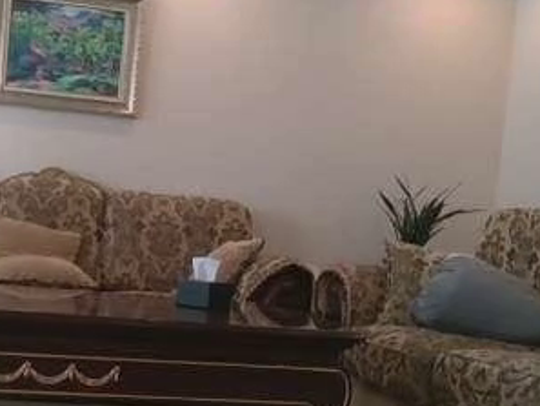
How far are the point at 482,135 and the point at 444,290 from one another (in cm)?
221.9

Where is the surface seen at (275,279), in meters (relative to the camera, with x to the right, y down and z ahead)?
(0.018, 0.329, 3.096)

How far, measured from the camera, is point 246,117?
4073mm

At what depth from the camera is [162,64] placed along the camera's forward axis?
12.924 feet

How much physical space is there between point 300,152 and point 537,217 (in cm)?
153.2

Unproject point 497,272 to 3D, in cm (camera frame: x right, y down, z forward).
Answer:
(74.6, 23.7, 252.5)

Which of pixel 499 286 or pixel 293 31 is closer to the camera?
pixel 499 286

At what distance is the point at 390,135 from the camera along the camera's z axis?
4337 mm

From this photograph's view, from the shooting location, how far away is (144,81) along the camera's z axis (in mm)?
3903

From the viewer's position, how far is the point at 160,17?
3.952 meters

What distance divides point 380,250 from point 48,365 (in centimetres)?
285.4

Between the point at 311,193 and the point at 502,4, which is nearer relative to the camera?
the point at 311,193

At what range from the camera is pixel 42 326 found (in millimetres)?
1621

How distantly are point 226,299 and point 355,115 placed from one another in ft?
7.637

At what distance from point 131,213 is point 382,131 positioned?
1.601 m

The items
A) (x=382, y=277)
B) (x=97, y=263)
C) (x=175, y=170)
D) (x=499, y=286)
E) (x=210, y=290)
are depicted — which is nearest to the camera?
(x=210, y=290)

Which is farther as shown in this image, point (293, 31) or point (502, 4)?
point (502, 4)

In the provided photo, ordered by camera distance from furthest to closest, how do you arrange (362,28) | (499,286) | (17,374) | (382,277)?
(362,28)
(382,277)
(499,286)
(17,374)

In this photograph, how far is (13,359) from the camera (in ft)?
5.299

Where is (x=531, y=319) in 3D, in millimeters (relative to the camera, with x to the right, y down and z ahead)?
(840, 386, 2464)

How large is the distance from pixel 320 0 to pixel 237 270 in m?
1.827

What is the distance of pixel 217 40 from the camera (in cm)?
404.4

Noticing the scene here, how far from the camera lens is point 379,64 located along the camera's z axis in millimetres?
4341
